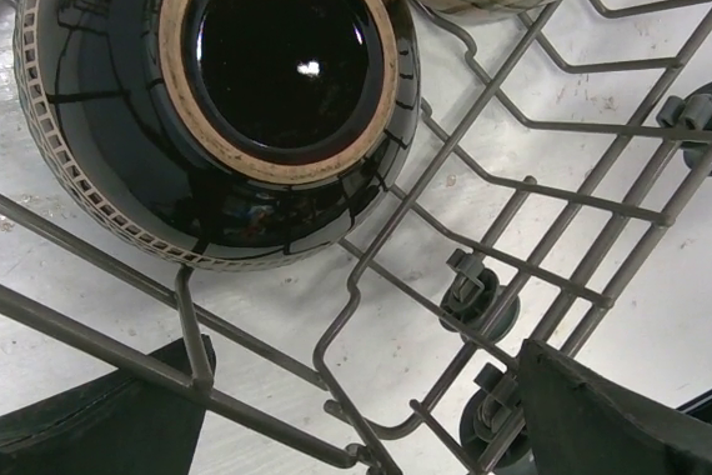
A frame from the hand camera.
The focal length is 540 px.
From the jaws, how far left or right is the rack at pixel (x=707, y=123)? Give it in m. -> right by 0.101 m
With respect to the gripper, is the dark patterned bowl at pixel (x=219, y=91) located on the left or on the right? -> left
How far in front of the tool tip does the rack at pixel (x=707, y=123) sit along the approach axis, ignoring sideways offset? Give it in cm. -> 5.8 cm
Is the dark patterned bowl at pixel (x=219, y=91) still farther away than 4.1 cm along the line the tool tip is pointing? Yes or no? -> no
